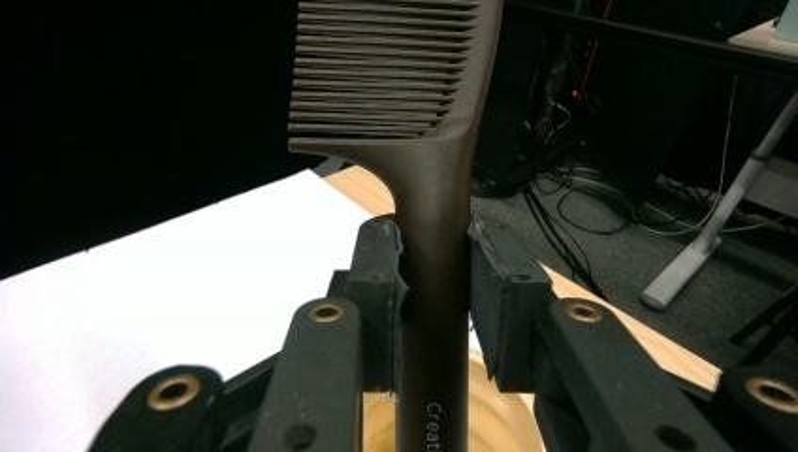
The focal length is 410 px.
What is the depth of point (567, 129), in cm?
181.3
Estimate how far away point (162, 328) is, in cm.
31.8
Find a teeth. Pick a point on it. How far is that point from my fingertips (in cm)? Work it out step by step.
Where the fingertips would meet: at (430, 249), depth ~ 11.2 cm
Teeth: at (381, 49), depth ~ 9.1 cm
Ahead = object depth - fingertip depth = 9.1 - 11.2 = -2.1 cm
Right of the fingertips ~ -1.3 cm
Down from the fingertips ~ -4.6 cm
Straight-line distance = sqrt(ahead**2 + right**2 + down**2) = sqrt((-2.1)**2 + (-1.3)**2 + (-4.6)**2) = 5.2 cm
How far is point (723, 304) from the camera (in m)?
1.259
